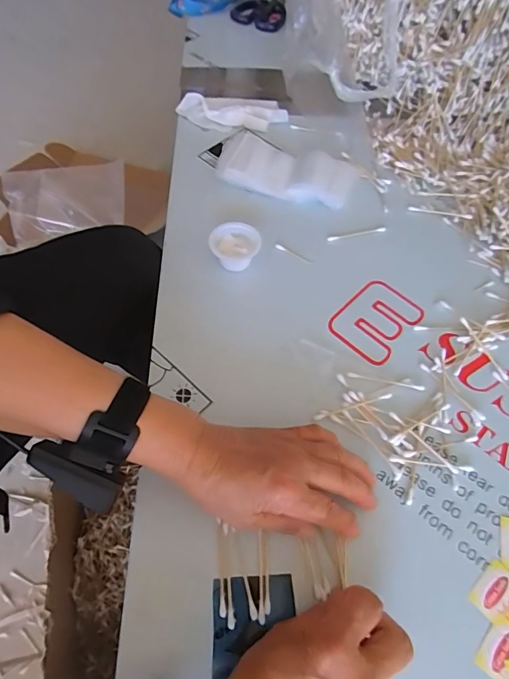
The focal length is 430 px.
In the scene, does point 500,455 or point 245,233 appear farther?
point 245,233

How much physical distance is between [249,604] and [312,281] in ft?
1.000

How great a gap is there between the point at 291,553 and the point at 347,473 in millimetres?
77

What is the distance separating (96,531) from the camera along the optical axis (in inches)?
27.20

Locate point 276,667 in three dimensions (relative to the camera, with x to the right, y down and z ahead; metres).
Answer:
(0.013, 0.191, 0.249)

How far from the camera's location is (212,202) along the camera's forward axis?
525 millimetres

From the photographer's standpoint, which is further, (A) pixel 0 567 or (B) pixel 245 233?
(A) pixel 0 567

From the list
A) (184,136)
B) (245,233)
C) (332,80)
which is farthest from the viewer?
(184,136)

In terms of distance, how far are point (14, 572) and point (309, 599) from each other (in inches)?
24.26

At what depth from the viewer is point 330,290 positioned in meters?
0.458

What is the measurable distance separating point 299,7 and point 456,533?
0.634 meters

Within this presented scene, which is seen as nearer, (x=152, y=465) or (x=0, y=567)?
(x=152, y=465)

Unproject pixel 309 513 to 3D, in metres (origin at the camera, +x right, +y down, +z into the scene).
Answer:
(0.039, 0.123, 0.303)

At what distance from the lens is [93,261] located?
1.449 ft

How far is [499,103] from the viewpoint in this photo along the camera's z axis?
0.559 meters

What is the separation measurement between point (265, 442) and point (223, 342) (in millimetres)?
135

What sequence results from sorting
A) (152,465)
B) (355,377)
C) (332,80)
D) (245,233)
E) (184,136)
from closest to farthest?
1. (152,465)
2. (355,377)
3. (245,233)
4. (332,80)
5. (184,136)

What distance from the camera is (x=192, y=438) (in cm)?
31.0

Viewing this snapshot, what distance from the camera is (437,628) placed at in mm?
313

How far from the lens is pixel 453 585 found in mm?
327

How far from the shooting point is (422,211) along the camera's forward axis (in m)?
0.523

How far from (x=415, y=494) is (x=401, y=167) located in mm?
402

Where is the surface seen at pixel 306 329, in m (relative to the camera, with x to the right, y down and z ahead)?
(0.052, -0.010, 0.435)
